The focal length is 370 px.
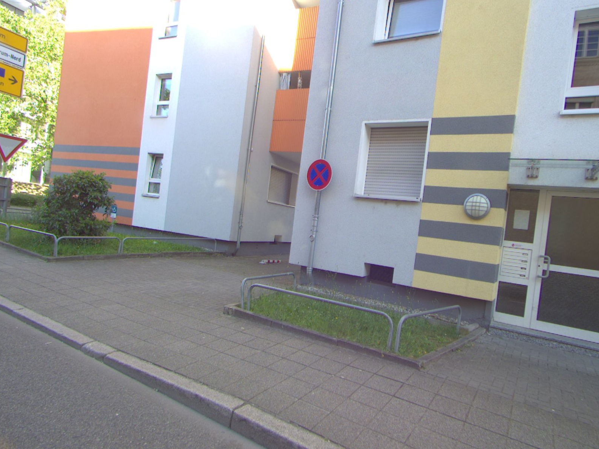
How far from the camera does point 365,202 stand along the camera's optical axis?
6.75 metres

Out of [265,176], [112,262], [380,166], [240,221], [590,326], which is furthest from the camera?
[265,176]

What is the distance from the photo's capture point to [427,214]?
613cm

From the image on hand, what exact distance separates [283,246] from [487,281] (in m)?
10.4

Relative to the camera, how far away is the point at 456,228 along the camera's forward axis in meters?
5.85

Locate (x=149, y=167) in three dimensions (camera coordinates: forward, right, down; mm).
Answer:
(14091, -5524, -2009)

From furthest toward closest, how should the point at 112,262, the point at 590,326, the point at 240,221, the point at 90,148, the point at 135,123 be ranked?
the point at 90,148 → the point at 135,123 → the point at 240,221 → the point at 112,262 → the point at 590,326

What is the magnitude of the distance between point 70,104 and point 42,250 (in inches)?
392

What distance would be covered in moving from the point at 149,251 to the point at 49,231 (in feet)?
7.66

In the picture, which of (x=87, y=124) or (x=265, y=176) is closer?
(x=265, y=176)

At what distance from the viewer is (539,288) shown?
5535mm

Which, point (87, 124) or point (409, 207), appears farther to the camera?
point (87, 124)

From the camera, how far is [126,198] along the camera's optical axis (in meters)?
14.3

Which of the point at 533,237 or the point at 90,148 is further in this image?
the point at 90,148

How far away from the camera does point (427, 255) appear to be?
608 cm

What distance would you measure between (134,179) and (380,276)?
10.9 metres

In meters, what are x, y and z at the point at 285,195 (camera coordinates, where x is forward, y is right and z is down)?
(15.29, -0.57, -1.13)

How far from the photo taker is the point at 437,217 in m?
6.05

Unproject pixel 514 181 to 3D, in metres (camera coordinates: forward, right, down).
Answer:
(5.49, 3.30, -0.64)

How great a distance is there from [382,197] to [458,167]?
1.35m

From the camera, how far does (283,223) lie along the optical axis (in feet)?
48.5

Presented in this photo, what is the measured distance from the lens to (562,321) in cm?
536

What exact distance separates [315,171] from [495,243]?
11.2ft
